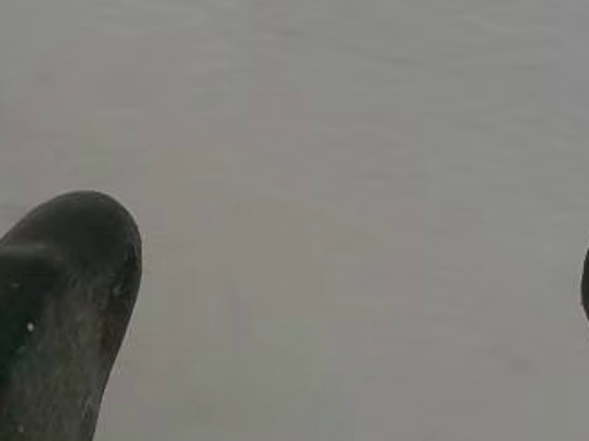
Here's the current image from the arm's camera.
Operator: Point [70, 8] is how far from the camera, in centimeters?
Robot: 22.8 cm.
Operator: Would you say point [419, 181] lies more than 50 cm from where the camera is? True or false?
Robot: False.
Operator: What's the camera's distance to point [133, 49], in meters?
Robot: 0.230 m.
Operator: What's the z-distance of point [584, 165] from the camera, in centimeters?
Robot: 21.2 cm.
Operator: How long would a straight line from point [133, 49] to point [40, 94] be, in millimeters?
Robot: 41 mm.
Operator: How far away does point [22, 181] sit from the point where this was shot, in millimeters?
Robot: 271 mm.
